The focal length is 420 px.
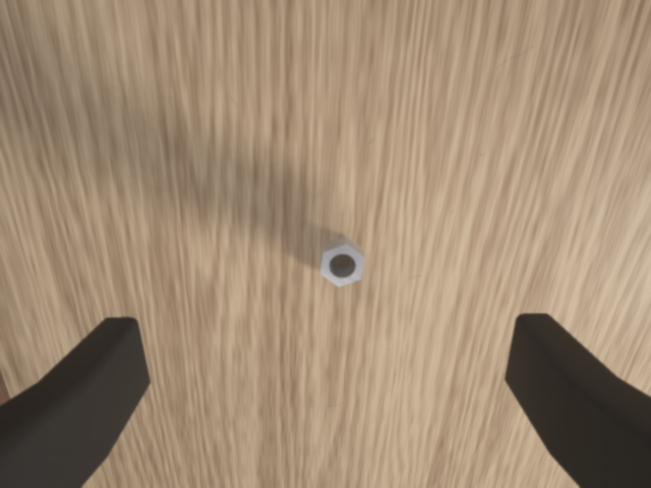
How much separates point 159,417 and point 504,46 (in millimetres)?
172

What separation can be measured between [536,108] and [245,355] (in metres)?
0.12

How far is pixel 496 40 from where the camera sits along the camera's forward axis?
4.24 inches

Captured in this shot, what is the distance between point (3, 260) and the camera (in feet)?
0.44

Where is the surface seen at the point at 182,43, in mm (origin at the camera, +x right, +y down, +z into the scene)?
(-37, -53, 109)

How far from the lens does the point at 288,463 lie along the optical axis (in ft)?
0.56

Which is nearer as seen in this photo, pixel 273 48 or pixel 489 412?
pixel 273 48

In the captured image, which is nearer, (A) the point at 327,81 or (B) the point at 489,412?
(A) the point at 327,81

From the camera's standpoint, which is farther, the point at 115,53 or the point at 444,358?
the point at 444,358

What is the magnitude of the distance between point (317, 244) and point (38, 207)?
8.7 centimetres

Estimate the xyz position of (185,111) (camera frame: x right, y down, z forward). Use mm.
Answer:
(-39, -37, 116)

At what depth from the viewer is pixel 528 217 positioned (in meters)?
0.13

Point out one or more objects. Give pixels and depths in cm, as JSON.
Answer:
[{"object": "nut", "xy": [347, 271], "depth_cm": 13.1}]

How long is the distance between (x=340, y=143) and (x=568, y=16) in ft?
0.21

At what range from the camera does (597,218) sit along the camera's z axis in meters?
0.13

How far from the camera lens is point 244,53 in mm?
110

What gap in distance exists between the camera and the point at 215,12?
10.6 centimetres

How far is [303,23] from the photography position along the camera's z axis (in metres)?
0.11
